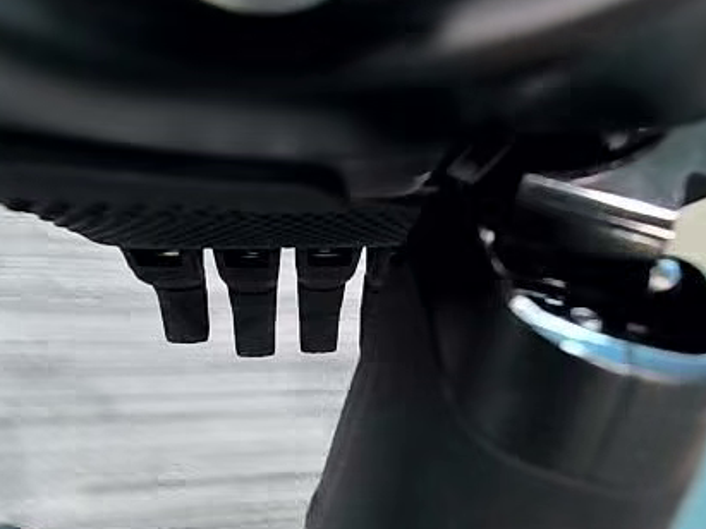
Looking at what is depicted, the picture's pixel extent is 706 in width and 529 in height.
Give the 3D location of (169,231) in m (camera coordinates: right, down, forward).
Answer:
(-0.028, -0.005, 0.079)

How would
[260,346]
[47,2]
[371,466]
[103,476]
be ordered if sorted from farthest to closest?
[103,476] → [260,346] → [371,466] → [47,2]

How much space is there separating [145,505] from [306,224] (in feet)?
2.024

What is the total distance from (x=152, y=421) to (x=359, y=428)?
60.3 cm

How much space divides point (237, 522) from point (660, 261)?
636mm

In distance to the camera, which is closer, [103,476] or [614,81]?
[614,81]

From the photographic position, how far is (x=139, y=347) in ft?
2.028

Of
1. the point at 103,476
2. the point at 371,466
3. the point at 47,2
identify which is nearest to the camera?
the point at 47,2

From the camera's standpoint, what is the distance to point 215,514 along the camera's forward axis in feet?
1.935

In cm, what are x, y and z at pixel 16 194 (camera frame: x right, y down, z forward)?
(-4.0, -0.8, 5.9)

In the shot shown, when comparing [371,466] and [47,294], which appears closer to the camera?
[371,466]

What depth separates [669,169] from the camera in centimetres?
6.3

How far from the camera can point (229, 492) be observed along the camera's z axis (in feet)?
1.973

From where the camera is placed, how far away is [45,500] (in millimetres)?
538

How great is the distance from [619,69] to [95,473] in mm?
655

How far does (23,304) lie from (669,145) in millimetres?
683

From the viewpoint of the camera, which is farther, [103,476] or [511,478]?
[103,476]

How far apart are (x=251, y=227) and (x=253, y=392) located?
1.965 ft

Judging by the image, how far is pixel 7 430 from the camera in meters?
0.548

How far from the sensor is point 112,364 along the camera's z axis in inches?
23.75

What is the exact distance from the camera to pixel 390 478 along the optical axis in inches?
2.60

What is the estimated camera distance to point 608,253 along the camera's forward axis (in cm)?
6.4

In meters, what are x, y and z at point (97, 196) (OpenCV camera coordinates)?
(-0.032, -0.008, 0.063)
